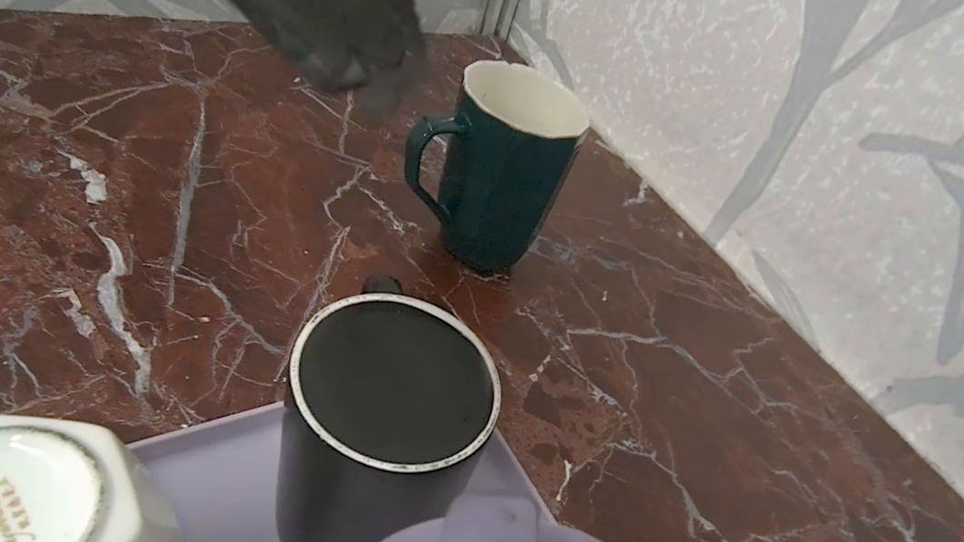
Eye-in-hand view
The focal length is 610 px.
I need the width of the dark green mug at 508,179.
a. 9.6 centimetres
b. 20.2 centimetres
a.
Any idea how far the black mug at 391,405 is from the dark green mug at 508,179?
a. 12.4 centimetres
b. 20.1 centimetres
b.
